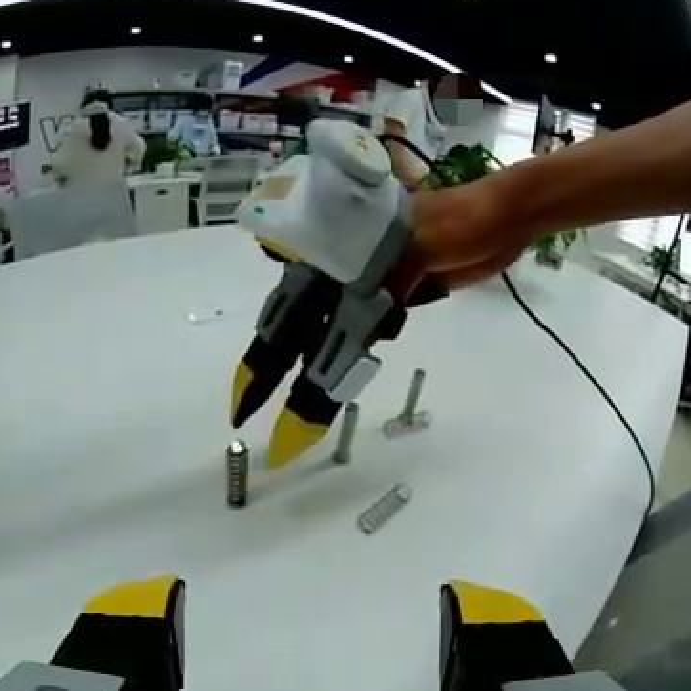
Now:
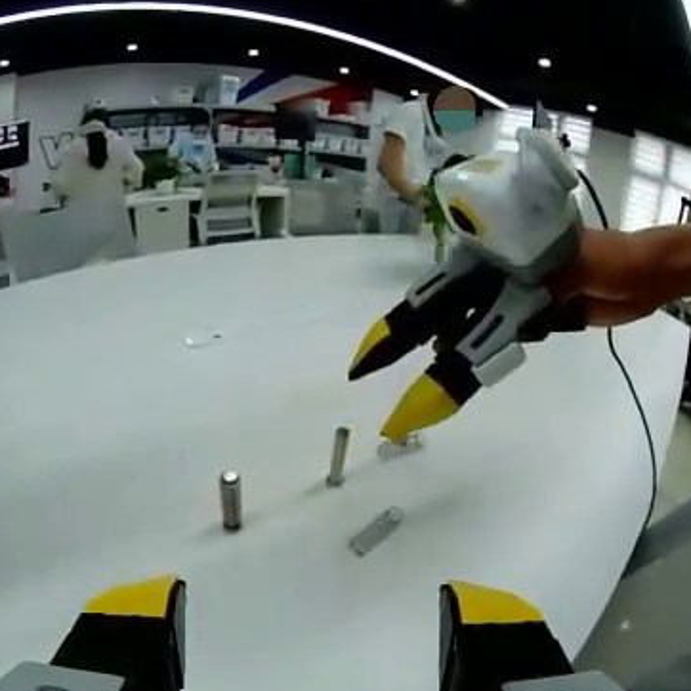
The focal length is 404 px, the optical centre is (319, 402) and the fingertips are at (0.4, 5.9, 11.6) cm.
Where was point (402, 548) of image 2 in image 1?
[409, 527]
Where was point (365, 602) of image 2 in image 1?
[372, 581]
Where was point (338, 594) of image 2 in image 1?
[343, 575]
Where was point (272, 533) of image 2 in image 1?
[277, 509]
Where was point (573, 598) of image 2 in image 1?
[580, 582]
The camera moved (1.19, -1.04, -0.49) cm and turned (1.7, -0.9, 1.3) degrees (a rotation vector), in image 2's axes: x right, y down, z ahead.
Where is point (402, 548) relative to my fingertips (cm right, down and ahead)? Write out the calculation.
Same point in image 1: (409, 527)
Lens distortion: small
Without the rotation = (409, 527) rotated by (-1.7, 0.9, -1.3) degrees = (420, 539)
Disparity in x = 420 - 402 = 18 px
Pixels from centre = 420 - 319 = 101 px
Depth = (focal length * move right - pixels from centre * move ahead) / disparity = (404 * 1.19 - 101 * (-0.49)) / 18 = (480.76 - (-49.49)) / 18 = 530.25 / 18 = 29.5 cm
Right of the camera ~ 6.4 cm
Down from the camera ~ 11.3 cm
From the fingertips = (right, down, depth) - fingertips = (6.4, 11.3, 29.5) - (0.4, 5.9, 11.6) = (6.0, 5.4, 17.9) cm
Between the fingers? no
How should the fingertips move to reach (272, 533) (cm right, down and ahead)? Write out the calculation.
Same point in image 1: (277, 509)
Lens distortion: too large to triangulate
Estimated depth ~ 30.5 cm
Right of the camera ~ -3.8 cm
Down from the camera ~ 10.3 cm
From the fingertips = (right, down, depth) - fingertips = (-3.8, 10.3, 30.5) - (0.4, 5.9, 11.6) = (-4.2, 4.4, 18.9) cm
Between the fingers? no
